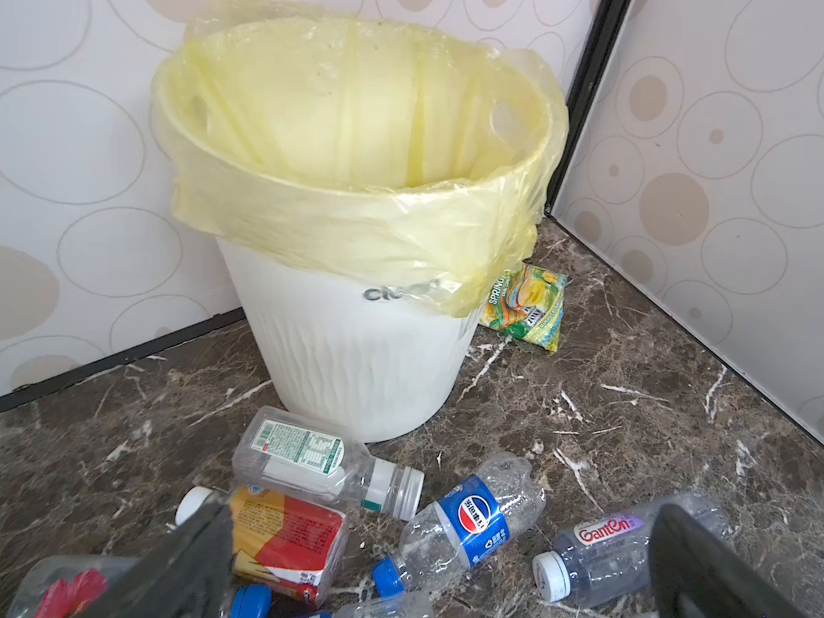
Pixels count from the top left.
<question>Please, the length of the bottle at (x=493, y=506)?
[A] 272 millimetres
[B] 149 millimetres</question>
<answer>[B]</answer>
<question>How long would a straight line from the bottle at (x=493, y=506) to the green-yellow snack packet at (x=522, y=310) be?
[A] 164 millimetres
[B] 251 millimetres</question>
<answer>[B]</answer>
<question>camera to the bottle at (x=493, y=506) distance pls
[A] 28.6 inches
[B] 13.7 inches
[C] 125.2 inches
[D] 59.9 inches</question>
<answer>[B]</answer>
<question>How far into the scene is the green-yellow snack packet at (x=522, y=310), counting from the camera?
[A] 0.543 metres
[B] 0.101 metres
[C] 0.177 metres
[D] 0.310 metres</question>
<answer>[A]</answer>
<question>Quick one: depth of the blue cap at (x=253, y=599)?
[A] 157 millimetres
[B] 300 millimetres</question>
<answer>[B]</answer>
